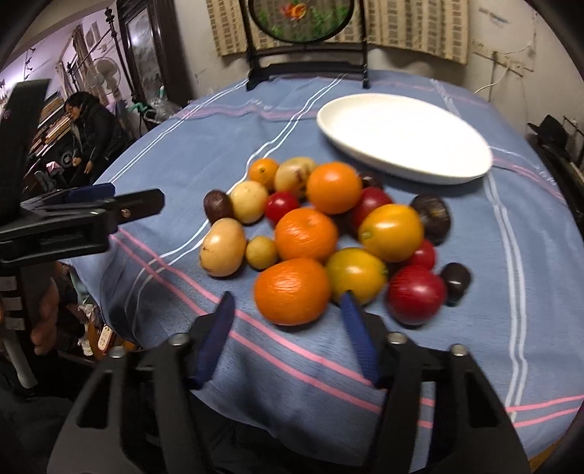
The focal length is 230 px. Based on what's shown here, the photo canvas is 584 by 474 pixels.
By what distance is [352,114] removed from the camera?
0.312 m

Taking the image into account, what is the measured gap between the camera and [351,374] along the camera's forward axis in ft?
0.359

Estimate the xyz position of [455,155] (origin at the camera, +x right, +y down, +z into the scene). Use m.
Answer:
(0.231, -0.116, 0.233)

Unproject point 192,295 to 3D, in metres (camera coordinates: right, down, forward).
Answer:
(-0.072, 0.043, 0.153)

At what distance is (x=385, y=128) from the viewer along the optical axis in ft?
0.946

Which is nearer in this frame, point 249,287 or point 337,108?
point 249,287

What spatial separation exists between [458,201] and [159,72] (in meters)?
1.861

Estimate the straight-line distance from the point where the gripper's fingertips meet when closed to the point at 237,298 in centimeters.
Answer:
4.5

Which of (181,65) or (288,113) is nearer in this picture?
(288,113)

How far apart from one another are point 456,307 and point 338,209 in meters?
0.117

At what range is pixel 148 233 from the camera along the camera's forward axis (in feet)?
0.718

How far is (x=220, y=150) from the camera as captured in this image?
0.309 m

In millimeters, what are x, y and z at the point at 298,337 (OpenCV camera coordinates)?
(6, 62, 131)

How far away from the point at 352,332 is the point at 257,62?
0.764m

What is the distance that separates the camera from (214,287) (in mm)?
160

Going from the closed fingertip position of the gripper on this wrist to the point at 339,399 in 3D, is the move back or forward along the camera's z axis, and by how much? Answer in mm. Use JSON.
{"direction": "back", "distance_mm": 29}

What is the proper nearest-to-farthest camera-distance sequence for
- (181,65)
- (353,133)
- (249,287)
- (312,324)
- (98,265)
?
1. (312,324)
2. (249,287)
3. (98,265)
4. (353,133)
5. (181,65)

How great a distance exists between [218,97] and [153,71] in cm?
132.7

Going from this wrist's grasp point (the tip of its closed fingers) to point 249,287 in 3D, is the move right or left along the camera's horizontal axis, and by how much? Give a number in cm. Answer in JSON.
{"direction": "left", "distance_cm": 3.0}

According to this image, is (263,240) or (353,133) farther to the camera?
(353,133)

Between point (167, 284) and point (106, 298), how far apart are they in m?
0.090

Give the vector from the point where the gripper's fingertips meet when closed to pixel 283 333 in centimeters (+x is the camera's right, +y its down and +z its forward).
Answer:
(-0.5, 2.4, 0.4)

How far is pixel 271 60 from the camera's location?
104.3 cm

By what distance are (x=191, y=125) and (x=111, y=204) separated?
40.1cm

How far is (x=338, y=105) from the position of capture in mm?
308

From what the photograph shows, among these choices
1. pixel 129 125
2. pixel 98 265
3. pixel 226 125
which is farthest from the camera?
pixel 129 125

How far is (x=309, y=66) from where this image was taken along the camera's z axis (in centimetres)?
51.3
